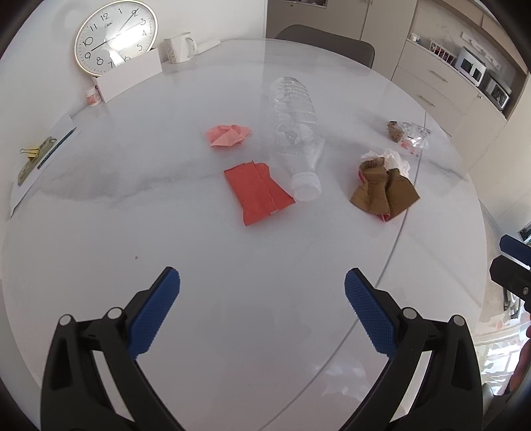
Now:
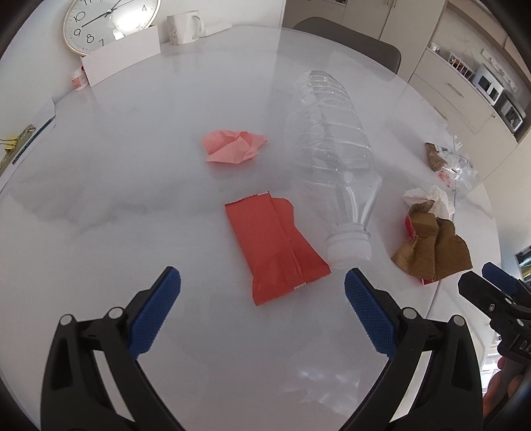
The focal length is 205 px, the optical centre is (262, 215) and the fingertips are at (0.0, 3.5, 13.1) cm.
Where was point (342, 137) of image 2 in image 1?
[301, 119]
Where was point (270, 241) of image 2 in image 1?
[253, 186]
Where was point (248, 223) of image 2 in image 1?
[239, 178]
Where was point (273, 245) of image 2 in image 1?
[256, 188]
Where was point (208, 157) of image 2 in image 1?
[210, 144]
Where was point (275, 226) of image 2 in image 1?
[257, 178]
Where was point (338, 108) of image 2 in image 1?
[299, 101]
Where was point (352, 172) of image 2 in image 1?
[307, 141]
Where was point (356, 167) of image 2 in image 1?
[309, 138]
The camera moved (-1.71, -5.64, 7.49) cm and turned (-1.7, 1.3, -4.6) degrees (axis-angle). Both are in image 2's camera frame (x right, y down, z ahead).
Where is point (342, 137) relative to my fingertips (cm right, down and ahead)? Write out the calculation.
Same point in image 1: (301, 119)
Lens distortion: too large to triangulate
Depth ≈ 15.1 cm
Right of the camera ≈ 6.7 cm
Down from the camera ≈ -6.5 cm
Offset = (right, down, depth) - fingertips = (6.7, -6.5, 15.1) - (0.0, 3.5, 13.1) = (6.7, -10.0, 2.0) cm
If I closed now, would that point be between the fingertips? no
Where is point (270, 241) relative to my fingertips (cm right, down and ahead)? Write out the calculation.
Same point in image 1: (253, 186)
Lens distortion: small
With the camera's turn undone = (253, 186) rotated by (1.7, -1.3, 4.6) degrees = (251, 179)
Disparity in y = 179 - 241 = -62 px
Pixels from centre = 179 - 215 = -36 px
Depth = (focal length * move down - pixels from centre * move ahead) / disparity = (205 * (-5.64) - (-36) * 7.49) / (-62) = (-1156.2 - (-269.64)) / (-62) = -886.56 / (-62) = 14.3 cm
Right of the camera = (x - centre x) * depth / focal length = (270 - 262) * 14.3 / 205 = 0.6 cm
Down from the camera = (y - centre y) * depth / focal length = (241 - 215) * 14.3 / 205 = 1.8 cm
Offset = (right, down, depth) - fingertips = (0.6, 1.8, 14.3) - (0.0, 3.5, 13.1) = (0.6, -1.7, 1.2) cm
If I closed now, would that point be between the fingertips? no
